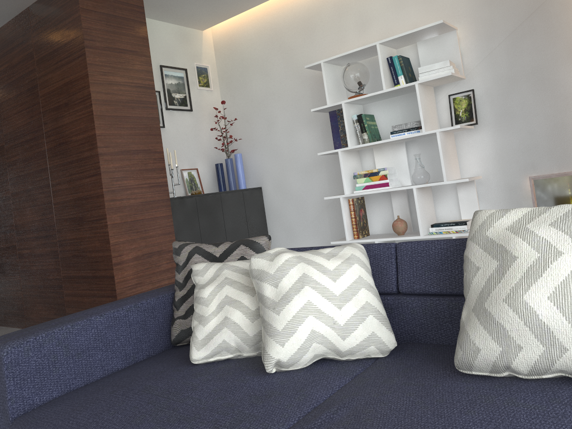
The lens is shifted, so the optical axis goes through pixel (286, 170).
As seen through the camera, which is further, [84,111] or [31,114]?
[31,114]

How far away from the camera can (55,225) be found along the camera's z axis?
3.78 metres

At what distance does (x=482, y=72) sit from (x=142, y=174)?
2.54 m

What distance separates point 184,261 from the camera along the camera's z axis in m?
1.95

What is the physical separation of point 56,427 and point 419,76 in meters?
2.97

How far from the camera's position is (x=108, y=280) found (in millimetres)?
3374

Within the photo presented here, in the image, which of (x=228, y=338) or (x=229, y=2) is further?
(x=229, y=2)

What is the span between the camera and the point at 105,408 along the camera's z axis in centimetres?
133

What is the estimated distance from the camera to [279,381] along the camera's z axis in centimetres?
136

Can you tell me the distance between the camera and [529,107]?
3289 millimetres

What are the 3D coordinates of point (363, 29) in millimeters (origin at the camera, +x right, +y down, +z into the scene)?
(628, -1145, 4003)

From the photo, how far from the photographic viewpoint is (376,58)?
12.9 ft

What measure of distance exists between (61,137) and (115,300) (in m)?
1.27

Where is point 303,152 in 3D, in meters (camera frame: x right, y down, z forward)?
(0.15, -0.16, 4.43)

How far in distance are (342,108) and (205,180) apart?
5.26 ft

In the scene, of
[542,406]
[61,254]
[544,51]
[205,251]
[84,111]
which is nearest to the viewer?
[542,406]

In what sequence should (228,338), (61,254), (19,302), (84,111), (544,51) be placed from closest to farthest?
1. (228,338)
2. (544,51)
3. (84,111)
4. (61,254)
5. (19,302)

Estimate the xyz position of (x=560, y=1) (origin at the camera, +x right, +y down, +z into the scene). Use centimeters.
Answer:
(175, -108, 315)

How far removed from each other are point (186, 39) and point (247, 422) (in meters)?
4.15

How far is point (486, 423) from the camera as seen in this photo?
0.96m

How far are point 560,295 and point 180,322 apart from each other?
4.20 feet

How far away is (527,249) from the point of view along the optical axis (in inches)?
47.0

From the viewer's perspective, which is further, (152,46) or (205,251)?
(152,46)
